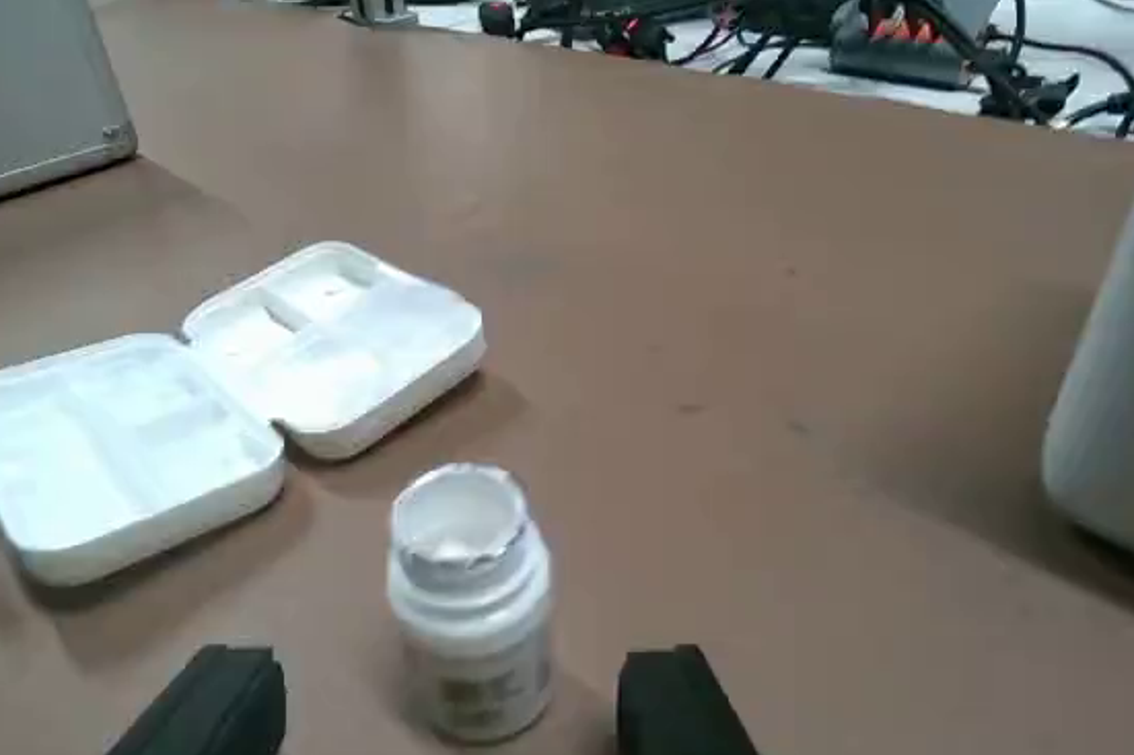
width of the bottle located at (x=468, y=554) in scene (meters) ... 0.031
